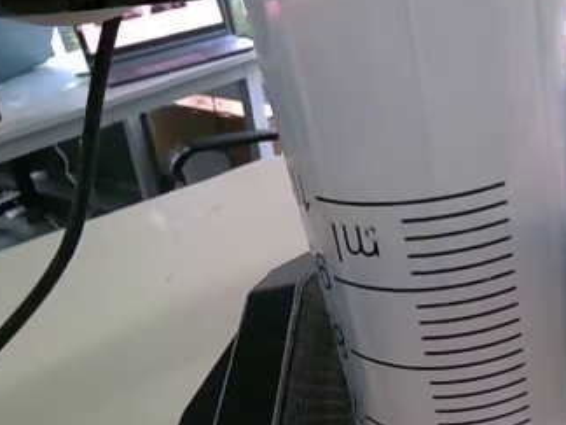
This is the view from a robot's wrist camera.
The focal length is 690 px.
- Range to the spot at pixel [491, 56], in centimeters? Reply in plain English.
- Along the camera's viewing axis, the spot at pixel [491, 56] is 6.6 centimetres out.
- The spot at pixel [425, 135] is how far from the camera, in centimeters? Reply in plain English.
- The depth at the spot at pixel [425, 135] is 6.8 centimetres.
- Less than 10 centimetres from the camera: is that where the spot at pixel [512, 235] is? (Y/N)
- Y
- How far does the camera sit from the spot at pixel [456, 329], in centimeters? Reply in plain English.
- Looking through the camera, the spot at pixel [456, 329] is about 7.5 centimetres away.
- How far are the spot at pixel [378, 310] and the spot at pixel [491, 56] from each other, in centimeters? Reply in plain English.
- Measured point to point, the spot at pixel [378, 310] and the spot at pixel [491, 56] are 3.0 centimetres apart.
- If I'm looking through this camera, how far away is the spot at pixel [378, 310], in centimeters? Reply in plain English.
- As far as I can tell, the spot at pixel [378, 310] is 7.7 centimetres from the camera.
